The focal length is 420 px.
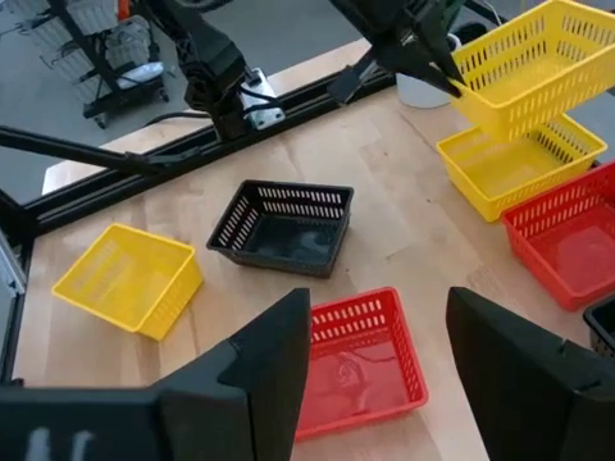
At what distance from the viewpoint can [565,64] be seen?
42.5 cm

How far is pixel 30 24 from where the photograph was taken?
2.25 metres

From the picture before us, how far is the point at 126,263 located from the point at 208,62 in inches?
11.38

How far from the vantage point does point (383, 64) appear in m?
0.39

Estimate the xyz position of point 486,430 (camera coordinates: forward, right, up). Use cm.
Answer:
(8.2, 3.7, -4.1)

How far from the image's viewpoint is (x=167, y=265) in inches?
21.58

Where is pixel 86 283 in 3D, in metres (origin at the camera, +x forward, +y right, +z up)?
(0.532, -0.271, -0.066)

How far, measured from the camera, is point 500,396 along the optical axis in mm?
76

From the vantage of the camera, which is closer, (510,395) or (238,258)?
(510,395)

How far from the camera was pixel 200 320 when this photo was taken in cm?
49.3

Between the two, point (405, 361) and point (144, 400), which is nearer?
point (144, 400)

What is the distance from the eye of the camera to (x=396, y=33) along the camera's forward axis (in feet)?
1.25

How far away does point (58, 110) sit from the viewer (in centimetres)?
278.8

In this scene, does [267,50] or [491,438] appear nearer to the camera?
[491,438]

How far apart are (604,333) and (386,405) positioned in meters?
0.19

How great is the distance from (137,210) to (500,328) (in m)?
0.65

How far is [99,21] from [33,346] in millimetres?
2364

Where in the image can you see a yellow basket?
(551, 64)
